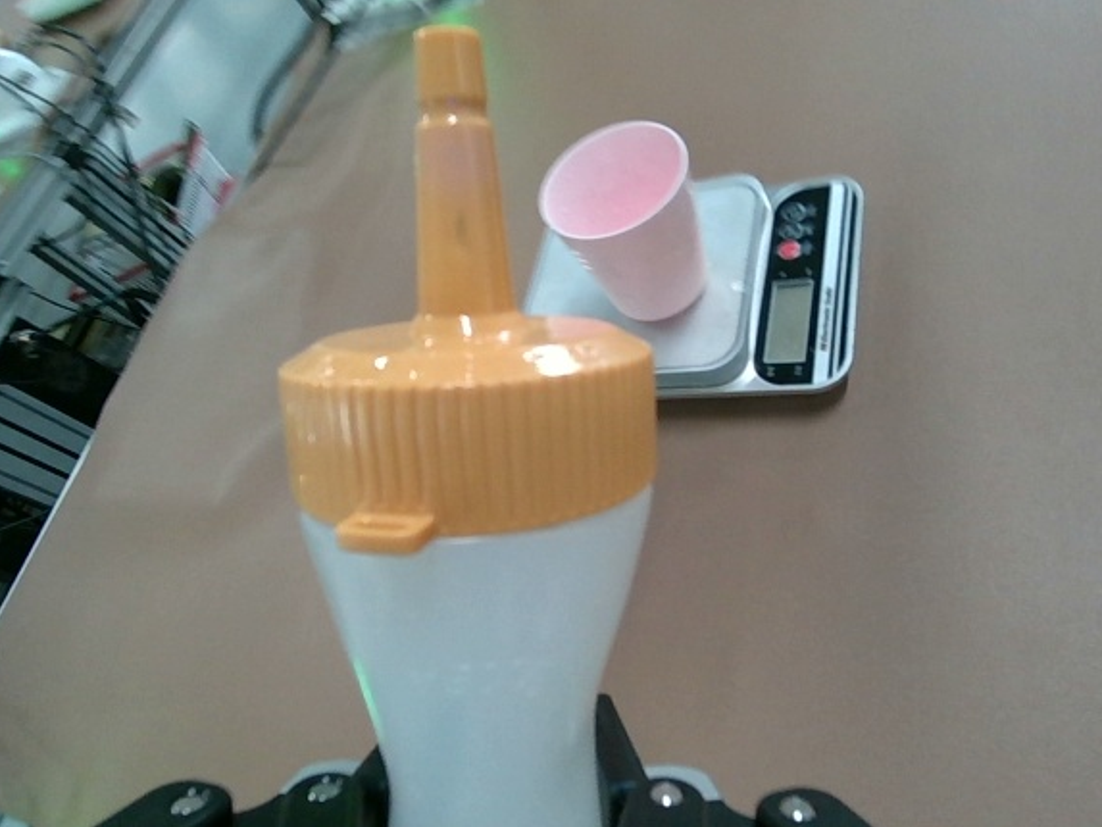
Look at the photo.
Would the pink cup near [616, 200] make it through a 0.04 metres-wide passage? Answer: no
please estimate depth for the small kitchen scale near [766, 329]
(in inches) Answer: It's 16.1 inches away.
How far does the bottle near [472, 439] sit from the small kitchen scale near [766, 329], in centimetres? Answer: Looks like 35.8 centimetres.
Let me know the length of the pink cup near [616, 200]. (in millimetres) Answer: Roughly 100 millimetres.
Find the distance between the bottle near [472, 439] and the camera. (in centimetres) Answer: The camera is 7.9 centimetres from the bottle near [472, 439].
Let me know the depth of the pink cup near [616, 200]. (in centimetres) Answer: It's roughly 38.2 centimetres from the lens.
